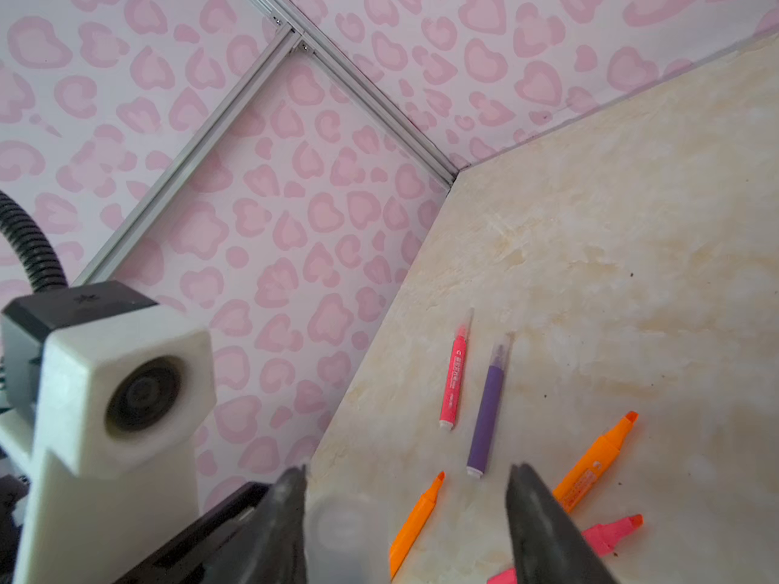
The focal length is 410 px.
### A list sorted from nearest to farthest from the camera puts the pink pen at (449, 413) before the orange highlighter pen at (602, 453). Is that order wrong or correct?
Wrong.

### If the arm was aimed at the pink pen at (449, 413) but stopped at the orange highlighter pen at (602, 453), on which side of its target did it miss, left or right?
Right.

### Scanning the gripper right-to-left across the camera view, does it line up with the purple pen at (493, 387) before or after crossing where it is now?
Before.

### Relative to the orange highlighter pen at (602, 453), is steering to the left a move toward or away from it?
Away from.

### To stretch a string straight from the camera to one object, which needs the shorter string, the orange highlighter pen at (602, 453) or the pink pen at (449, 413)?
The orange highlighter pen.

